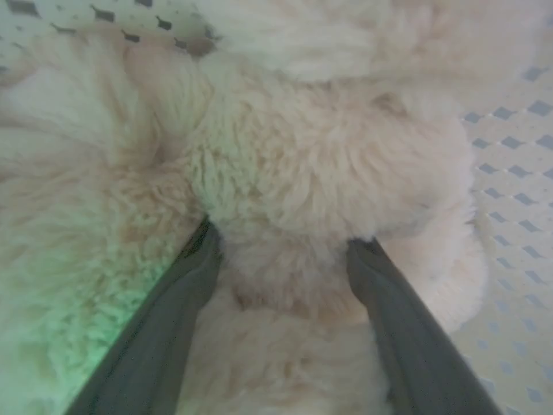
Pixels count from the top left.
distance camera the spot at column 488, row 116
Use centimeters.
17.5
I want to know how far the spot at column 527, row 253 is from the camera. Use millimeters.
195
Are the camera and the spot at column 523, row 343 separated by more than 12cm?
Yep
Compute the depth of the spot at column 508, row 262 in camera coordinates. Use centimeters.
20.0
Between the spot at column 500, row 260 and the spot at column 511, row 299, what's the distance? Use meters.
0.038
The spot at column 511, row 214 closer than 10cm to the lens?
Nope
